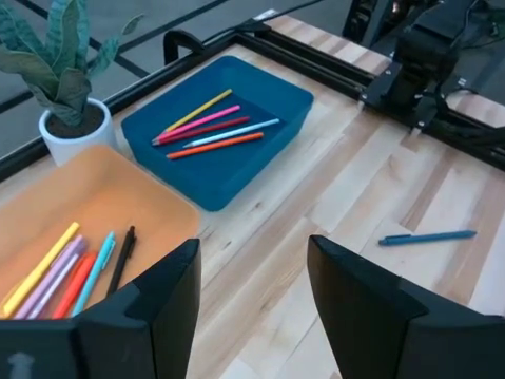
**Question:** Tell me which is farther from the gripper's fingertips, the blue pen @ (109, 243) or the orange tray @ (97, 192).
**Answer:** orange tray

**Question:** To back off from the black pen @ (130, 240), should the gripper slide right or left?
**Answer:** right

